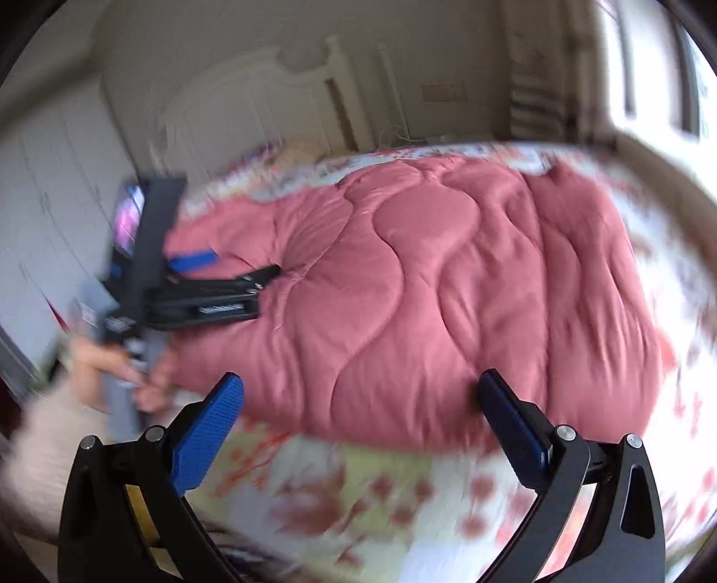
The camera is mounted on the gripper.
1. Looking at this photo, what's the depth of the surface at (315, 107)?
The camera is 106.8 cm from the surface at (315, 107).
2. What is the depth value of the surface at (176, 299)?
That's 16.0 cm.
3. Camera distance of the surface at (516, 189)?
19.7 cm from the camera.
4. is the camera less than 30 cm away from the surface at (419, 276)
Yes.
5. How much more distant from the viewpoint is the surface at (423, 126) than the surface at (335, 419)?
My estimate is 89.7 cm.
6. More than 40 cm between the camera and the surface at (344, 317)?
No.
7. Distance between the surface at (344, 317) and the surface at (423, 126) please
Around 117.5 cm.
